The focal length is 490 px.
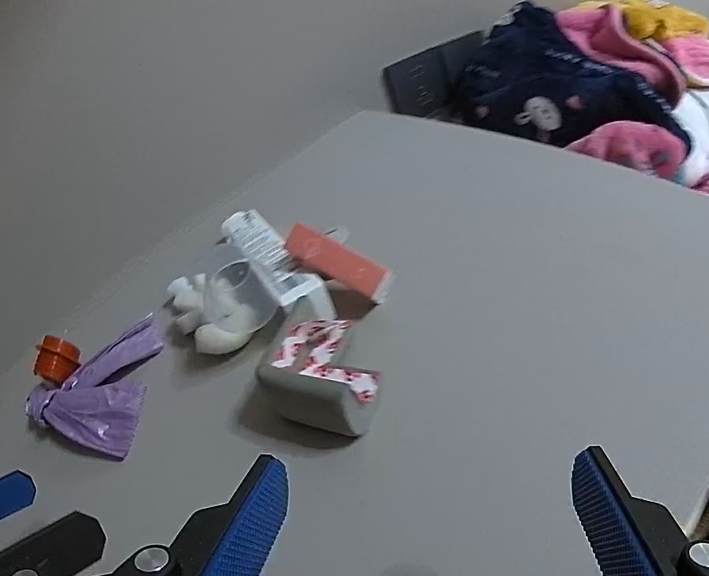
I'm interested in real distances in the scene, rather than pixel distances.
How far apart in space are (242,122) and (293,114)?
0.060 meters

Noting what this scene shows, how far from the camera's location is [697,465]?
0.144 meters

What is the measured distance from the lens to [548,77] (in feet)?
1.563

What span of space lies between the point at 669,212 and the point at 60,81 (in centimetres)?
50.0

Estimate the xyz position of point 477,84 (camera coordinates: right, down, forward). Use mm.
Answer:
(141, -252, 543)

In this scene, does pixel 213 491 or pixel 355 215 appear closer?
pixel 213 491

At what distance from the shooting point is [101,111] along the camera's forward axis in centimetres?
39.4

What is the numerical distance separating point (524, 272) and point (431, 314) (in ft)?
0.187

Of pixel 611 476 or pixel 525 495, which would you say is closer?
pixel 611 476

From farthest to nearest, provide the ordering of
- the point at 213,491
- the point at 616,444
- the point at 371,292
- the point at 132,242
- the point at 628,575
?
the point at 132,242 → the point at 371,292 → the point at 213,491 → the point at 616,444 → the point at 628,575

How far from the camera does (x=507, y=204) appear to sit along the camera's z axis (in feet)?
1.022

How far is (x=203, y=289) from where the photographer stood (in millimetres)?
308

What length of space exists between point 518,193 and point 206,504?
0.272 metres

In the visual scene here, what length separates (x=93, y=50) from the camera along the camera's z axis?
1.195 feet

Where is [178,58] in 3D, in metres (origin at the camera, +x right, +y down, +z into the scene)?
(-0.178, -0.223, 0.415)

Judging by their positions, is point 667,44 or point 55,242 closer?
point 55,242

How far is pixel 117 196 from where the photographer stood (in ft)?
1.433

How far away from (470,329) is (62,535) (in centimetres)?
20.4

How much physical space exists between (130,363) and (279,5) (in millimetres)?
375

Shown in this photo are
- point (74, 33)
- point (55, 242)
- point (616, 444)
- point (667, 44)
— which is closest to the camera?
point (616, 444)

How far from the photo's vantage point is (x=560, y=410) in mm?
188

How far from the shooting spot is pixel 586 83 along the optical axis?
1.462 ft

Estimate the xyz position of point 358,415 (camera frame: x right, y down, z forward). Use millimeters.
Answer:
(1, 55, 207)
